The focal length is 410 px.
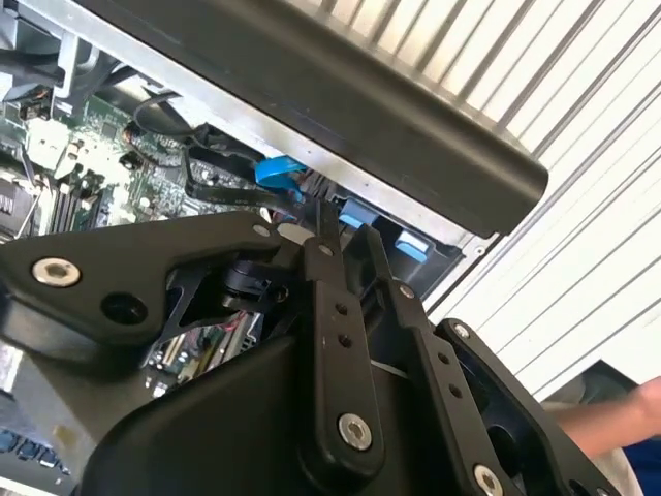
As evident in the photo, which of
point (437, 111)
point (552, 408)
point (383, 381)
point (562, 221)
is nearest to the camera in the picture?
point (383, 381)

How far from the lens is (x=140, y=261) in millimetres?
80

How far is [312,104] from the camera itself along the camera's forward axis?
16.2cm

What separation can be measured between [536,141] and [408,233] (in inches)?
7.33

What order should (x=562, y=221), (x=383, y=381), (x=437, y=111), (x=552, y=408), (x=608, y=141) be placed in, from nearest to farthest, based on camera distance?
(x=383, y=381), (x=437, y=111), (x=608, y=141), (x=562, y=221), (x=552, y=408)

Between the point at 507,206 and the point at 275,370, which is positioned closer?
the point at 275,370

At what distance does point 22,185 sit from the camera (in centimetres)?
36.5

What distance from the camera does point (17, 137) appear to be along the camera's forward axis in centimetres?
34.7

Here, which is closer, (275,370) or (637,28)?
(275,370)

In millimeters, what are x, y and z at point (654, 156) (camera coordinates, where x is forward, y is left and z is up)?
(312, -251, 69)

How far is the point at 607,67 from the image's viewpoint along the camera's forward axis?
0.937 ft

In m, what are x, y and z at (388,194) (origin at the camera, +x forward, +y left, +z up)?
(0.179, -0.026, 0.022)

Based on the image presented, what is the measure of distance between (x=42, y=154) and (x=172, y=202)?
118 mm

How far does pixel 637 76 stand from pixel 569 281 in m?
0.179

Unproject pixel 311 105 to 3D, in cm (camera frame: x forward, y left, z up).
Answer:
(16.2, 0.7, 5.6)

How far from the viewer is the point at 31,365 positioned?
6.3 cm

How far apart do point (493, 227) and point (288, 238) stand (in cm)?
10.1

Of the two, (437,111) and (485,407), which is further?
(437,111)

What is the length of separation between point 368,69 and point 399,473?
140 mm

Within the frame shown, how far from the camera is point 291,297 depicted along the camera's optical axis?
0.358 ft

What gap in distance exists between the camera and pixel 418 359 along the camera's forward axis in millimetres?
93

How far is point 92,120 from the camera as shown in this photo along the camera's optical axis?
1.094ft

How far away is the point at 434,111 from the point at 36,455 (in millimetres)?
457
